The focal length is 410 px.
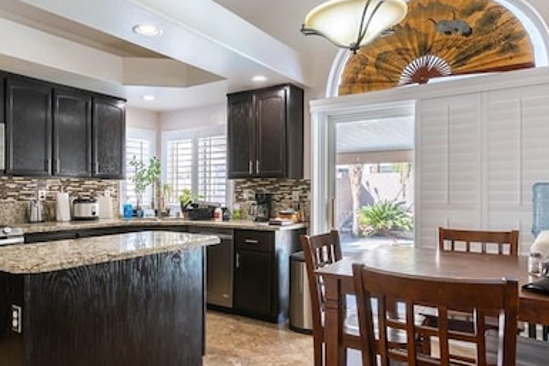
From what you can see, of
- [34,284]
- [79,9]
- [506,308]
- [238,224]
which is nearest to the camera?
[506,308]

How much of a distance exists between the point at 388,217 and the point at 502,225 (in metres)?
0.92

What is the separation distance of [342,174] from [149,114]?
281 cm

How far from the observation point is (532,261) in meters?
1.98

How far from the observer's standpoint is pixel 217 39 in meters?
2.93

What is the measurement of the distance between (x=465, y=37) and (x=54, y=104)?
3.76 m

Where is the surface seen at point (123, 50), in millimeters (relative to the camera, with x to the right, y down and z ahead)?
(-1633, -1419, 4347)

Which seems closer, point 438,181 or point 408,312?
point 408,312

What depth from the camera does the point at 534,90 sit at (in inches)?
131

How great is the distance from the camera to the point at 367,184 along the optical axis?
13.5 feet

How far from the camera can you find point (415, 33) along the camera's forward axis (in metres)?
3.84

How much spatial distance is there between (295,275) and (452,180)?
1.56 metres

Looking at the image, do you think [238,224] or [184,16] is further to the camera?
[238,224]

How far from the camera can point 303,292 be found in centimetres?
374

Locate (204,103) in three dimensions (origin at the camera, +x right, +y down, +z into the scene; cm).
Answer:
(-89, -99, 513)

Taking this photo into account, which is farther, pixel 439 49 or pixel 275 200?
pixel 275 200

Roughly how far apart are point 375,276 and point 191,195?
4.24m

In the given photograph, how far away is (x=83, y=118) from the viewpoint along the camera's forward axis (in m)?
4.20

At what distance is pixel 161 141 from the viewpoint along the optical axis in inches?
222

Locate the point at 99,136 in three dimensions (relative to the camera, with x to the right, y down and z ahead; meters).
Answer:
(-1.92, -0.51, 4.36)

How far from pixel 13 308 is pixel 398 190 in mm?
3227

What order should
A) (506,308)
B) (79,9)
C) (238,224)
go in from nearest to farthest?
(506,308)
(79,9)
(238,224)

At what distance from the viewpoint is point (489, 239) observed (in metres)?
2.66
